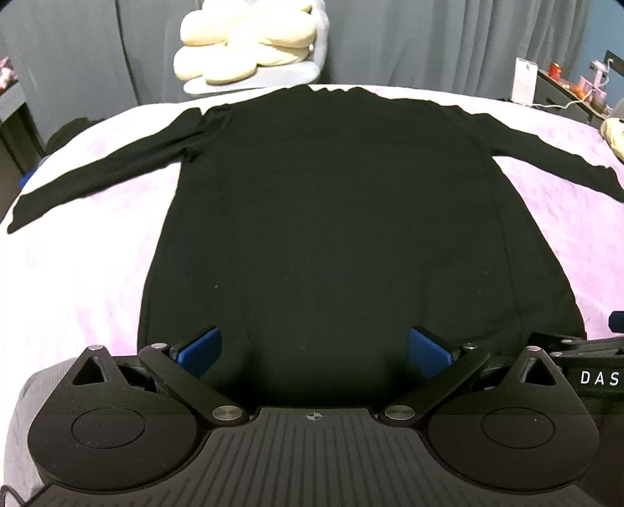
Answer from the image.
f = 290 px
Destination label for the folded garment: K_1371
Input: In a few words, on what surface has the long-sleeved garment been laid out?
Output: A bed with a pink and white sheet.
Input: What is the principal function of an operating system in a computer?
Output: An operating system manages the computer's hardware and provides services to the programs that run on it.
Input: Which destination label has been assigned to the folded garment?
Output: The folded garment has been assigned the destination label K_1371.
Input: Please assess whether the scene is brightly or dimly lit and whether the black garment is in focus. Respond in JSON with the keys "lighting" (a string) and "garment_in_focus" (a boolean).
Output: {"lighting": "bright", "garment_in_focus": true}
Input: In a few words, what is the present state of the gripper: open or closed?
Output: The gripper is open.
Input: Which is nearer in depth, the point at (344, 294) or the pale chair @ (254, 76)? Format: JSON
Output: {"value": "point at (344, 294)"}
